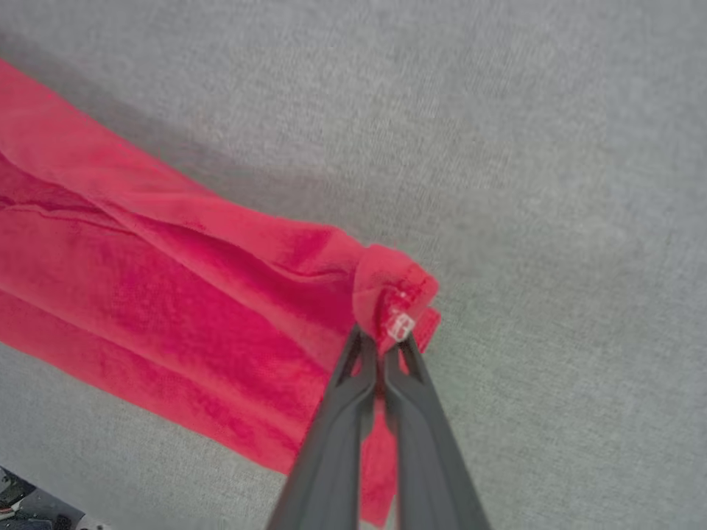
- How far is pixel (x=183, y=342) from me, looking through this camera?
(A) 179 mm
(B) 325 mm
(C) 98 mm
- (A)
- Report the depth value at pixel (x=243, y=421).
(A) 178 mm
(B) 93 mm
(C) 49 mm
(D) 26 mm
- (A)
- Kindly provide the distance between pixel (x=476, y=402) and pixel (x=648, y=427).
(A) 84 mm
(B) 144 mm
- (A)
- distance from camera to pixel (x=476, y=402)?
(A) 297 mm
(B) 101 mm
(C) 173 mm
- (C)
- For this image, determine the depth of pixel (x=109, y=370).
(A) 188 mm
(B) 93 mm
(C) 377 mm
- (A)
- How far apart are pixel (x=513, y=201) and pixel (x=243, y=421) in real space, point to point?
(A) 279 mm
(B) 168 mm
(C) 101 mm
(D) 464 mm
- (B)
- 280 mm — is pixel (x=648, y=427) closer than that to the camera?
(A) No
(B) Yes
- (B)
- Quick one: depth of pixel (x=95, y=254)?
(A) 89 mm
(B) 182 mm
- (B)
